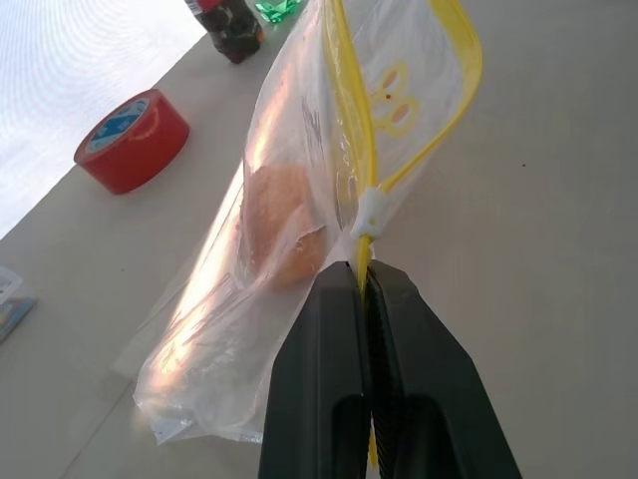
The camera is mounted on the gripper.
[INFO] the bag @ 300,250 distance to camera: 0.194 m
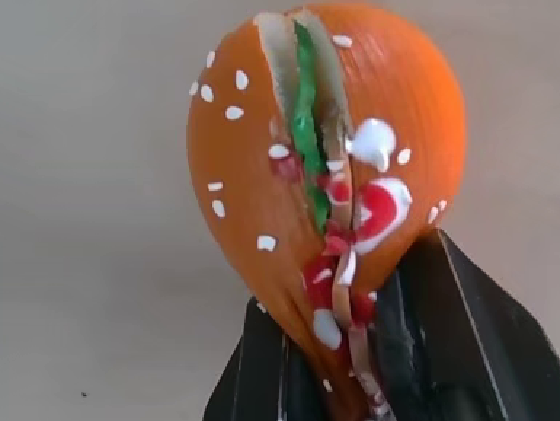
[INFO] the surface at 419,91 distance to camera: 0.071 m
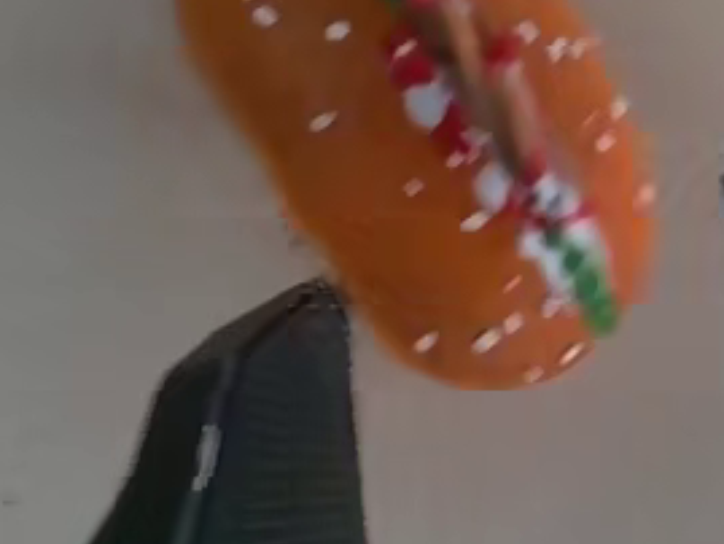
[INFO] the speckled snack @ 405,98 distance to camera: 0.122 m
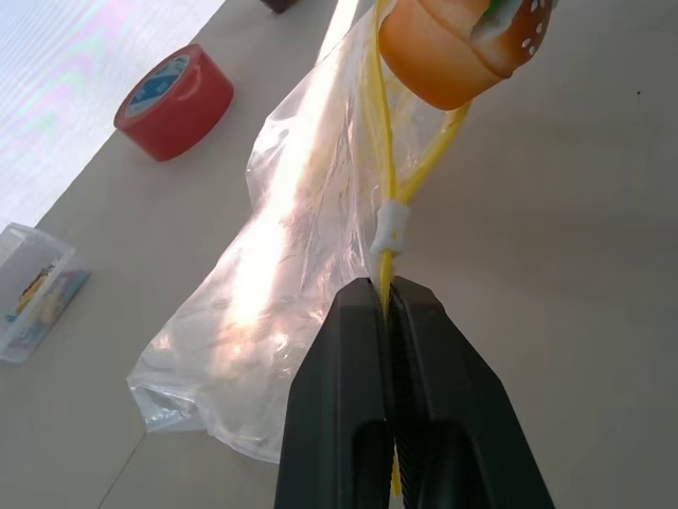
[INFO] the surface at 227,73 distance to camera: 0.476 m
